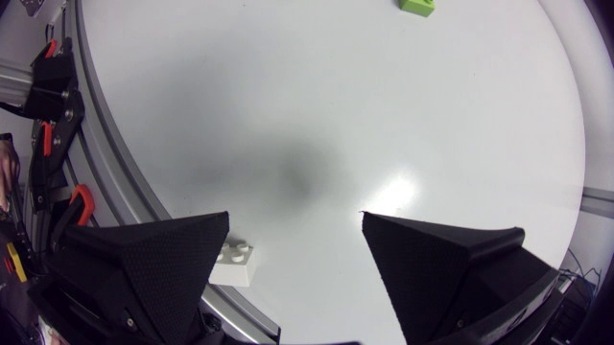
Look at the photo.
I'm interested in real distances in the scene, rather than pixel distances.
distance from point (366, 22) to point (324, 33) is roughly 4 cm
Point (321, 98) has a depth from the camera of 16 cm.
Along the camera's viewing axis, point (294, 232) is 17 cm out.
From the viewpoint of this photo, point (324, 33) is 16 cm away.
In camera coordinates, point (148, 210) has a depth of 15 cm.
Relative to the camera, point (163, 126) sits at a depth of 16 cm.
